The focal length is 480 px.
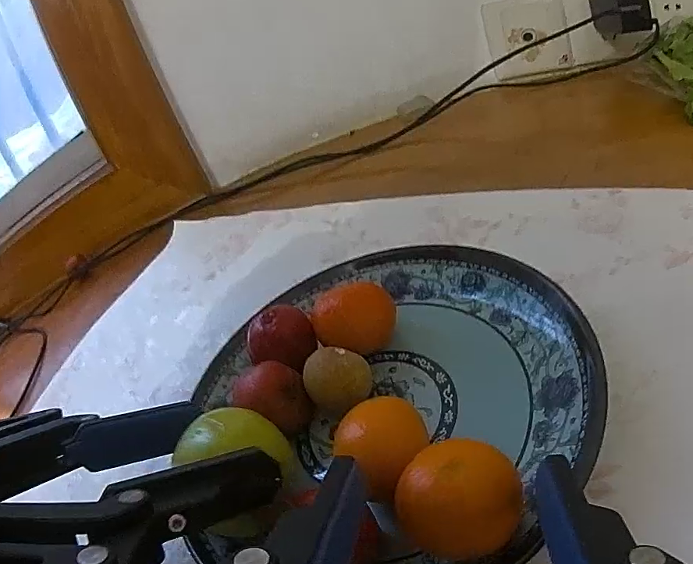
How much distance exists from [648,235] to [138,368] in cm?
31.2

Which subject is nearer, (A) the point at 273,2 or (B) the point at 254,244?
(B) the point at 254,244

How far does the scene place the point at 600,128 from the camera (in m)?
0.330

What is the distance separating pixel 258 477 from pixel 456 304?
120 millimetres

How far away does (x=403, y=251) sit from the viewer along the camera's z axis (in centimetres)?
23.9

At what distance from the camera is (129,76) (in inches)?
17.56

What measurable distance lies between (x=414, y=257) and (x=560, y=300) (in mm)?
82

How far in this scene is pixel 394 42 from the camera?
1.508ft

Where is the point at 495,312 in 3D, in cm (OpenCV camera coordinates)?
(6.3, 1.2, 19.7)

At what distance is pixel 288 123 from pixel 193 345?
305 mm

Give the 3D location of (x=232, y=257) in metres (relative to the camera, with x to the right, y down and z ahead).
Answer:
(-0.087, -0.020, 0.360)

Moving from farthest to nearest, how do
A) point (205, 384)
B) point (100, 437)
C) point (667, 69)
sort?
1. point (667, 69)
2. point (205, 384)
3. point (100, 437)

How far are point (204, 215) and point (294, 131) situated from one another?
131 millimetres

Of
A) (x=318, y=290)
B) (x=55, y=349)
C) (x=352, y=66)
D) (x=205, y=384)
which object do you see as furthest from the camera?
(x=352, y=66)

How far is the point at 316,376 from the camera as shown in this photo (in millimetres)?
182

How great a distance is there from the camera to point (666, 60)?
313 millimetres

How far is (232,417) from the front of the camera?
0.503 ft

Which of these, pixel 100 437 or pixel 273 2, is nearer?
pixel 100 437

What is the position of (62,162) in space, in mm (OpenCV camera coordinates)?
(-419, -182, 598)

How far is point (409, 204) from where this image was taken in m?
0.326

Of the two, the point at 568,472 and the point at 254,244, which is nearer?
the point at 568,472

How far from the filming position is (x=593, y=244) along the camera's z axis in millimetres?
219

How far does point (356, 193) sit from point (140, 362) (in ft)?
0.671
